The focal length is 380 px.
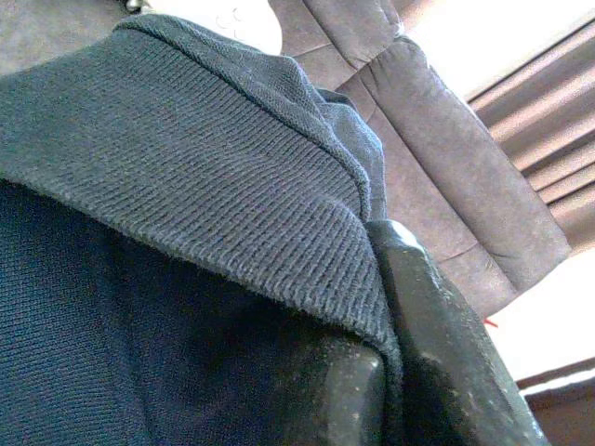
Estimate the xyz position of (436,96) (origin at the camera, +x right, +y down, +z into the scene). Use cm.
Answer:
(36.8, -33.3, 100.9)

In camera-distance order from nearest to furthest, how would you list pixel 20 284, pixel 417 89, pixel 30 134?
1. pixel 30 134
2. pixel 20 284
3. pixel 417 89

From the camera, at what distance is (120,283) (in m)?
0.093

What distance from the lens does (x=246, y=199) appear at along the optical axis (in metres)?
0.064

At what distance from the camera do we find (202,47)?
0.269 ft

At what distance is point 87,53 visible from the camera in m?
0.080

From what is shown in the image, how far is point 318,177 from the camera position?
78 mm

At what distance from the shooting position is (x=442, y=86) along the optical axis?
102.8cm

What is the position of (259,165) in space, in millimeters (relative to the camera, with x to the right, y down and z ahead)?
(-8, -11, 73)

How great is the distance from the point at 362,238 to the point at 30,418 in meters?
0.075

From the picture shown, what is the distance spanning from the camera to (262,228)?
6.0cm

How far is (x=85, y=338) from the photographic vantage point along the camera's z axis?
0.085 metres

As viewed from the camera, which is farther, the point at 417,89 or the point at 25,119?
the point at 417,89

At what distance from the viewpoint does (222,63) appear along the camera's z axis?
0.083 m

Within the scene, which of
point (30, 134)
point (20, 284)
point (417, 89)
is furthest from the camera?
point (417, 89)

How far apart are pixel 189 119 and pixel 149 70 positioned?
1.4 cm

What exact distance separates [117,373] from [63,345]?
13 millimetres

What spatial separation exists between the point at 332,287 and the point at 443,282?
23 mm

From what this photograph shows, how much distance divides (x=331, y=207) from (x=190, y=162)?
2.7 cm

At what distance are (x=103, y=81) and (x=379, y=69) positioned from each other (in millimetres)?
1027

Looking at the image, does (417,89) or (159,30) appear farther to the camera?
(417,89)

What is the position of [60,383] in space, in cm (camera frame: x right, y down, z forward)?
(-5.1, 3.5, 8.0)

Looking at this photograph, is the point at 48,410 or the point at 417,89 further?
the point at 417,89
